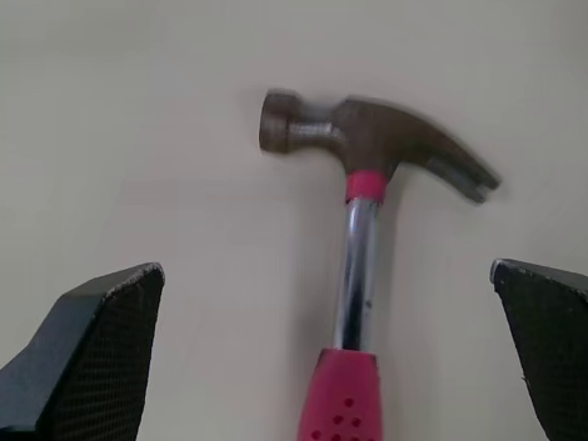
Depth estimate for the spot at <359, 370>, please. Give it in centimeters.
Its depth is about 14.4 cm.
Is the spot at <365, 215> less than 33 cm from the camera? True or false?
True
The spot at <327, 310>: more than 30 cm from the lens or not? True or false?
False
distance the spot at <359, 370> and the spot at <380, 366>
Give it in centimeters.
Approximately 1.7 cm.
